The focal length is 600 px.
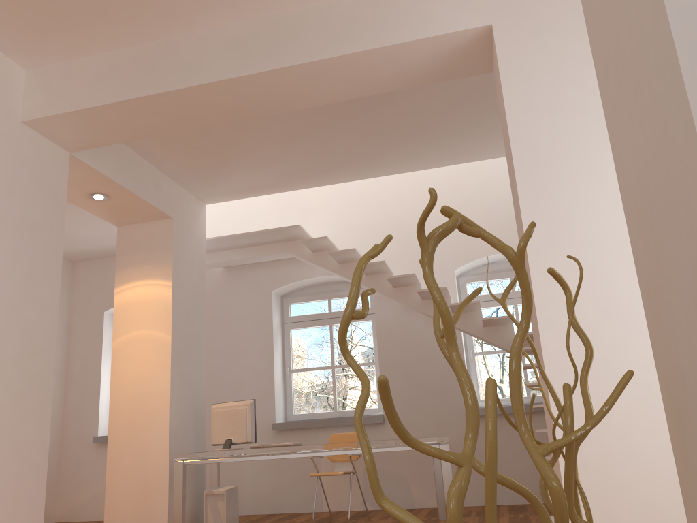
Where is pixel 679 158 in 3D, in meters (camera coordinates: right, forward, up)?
(0.36, 0.66, 0.11)

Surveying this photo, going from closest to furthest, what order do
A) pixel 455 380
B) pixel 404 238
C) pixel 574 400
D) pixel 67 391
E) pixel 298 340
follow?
pixel 574 400, pixel 455 380, pixel 404 238, pixel 67 391, pixel 298 340

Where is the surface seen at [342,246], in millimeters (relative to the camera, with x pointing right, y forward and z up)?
(-72, 7563, 192)

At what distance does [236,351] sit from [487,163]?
387 cm

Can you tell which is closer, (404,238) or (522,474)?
(522,474)

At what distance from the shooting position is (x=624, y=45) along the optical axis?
819 mm

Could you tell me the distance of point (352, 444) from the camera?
16.0 feet

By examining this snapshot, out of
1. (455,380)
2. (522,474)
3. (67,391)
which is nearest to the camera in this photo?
(522,474)

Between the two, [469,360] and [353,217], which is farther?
[353,217]

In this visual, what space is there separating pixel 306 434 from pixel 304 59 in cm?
470

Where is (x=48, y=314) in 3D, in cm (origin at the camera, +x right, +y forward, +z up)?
(-205, 414, -37)

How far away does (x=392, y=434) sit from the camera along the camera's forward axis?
6834 mm

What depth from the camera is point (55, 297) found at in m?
4.22

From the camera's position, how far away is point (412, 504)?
659cm

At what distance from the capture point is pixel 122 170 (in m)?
5.23

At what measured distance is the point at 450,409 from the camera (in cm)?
675

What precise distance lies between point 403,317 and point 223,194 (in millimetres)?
2517

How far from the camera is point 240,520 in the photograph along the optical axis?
652cm

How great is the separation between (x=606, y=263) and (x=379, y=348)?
4.39 metres

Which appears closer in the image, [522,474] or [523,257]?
[523,257]

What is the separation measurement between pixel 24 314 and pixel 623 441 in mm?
3586

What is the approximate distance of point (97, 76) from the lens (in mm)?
4048

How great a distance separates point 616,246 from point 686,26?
8.27ft
